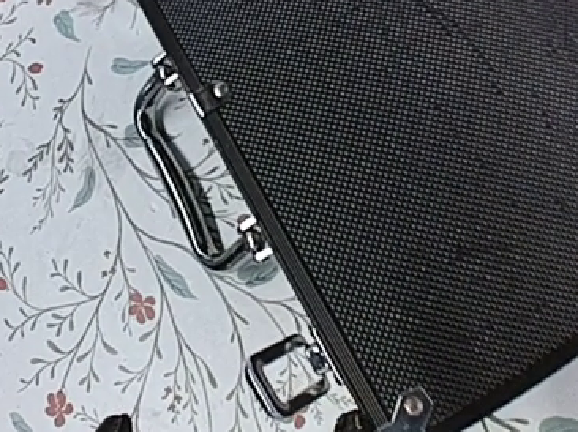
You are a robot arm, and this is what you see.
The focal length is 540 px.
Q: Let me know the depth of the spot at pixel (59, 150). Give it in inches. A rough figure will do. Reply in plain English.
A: The depth of the spot at pixel (59, 150) is 11 in.
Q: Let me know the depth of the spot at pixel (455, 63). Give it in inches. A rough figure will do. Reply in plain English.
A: The depth of the spot at pixel (455, 63) is 7 in.
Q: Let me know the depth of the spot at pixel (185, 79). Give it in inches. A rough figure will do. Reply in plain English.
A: The depth of the spot at pixel (185, 79) is 8 in.
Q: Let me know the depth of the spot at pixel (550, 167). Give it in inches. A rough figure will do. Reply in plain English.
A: The depth of the spot at pixel (550, 167) is 7 in.
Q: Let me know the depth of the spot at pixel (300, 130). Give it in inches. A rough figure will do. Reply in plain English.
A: The depth of the spot at pixel (300, 130) is 7 in.
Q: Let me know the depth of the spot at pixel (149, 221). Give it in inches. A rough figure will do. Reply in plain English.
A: The depth of the spot at pixel (149, 221) is 10 in.
